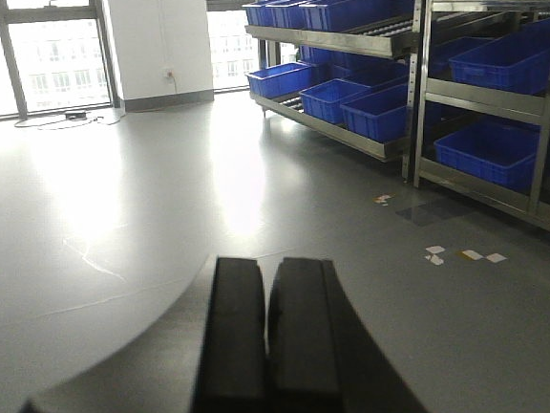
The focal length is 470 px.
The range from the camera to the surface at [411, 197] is 2380 millimetres.
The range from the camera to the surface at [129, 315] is 1642 millimetres.
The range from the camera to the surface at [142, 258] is 2011 millimetres.
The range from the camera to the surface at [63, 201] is 2614 millimetres.
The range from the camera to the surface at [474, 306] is 1615 millimetres.
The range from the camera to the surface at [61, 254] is 2076 millimetres.
